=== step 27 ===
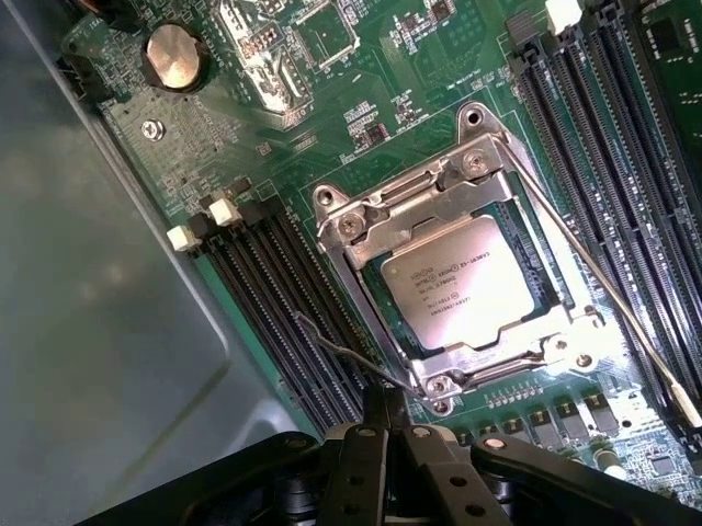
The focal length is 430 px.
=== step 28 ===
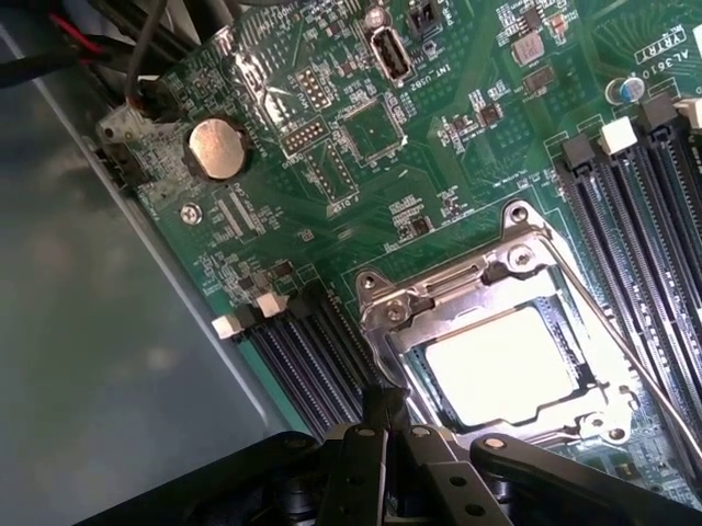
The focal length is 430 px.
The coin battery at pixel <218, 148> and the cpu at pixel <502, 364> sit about 12 cm from each other.
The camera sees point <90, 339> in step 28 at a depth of 12 cm.
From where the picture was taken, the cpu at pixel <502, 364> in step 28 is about 15 cm away.
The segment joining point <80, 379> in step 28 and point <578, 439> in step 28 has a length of 17 cm.
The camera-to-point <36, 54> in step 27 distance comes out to 15 cm.
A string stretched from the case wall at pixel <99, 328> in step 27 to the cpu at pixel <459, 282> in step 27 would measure 11 cm.
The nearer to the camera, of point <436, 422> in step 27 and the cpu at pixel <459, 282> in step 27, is the cpu at pixel <459, 282> in step 27.
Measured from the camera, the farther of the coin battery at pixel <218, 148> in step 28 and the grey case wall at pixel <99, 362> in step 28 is the coin battery.
